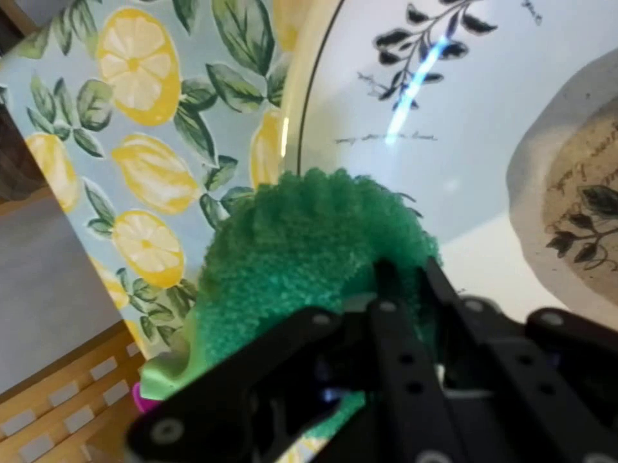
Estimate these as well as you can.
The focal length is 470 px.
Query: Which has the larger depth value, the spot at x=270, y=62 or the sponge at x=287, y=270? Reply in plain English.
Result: The spot at x=270, y=62 is further.
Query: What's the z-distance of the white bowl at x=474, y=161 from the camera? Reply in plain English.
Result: 9.0 in from the camera.
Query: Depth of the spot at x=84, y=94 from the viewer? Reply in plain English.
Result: 14.4 in, roughly.
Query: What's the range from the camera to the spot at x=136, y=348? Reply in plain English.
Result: It's about 31.6 in away.
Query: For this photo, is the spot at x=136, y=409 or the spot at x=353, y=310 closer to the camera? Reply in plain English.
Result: The spot at x=353, y=310 is nearer the lens.
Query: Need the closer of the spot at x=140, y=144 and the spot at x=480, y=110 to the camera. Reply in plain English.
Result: The spot at x=480, y=110 is in front.
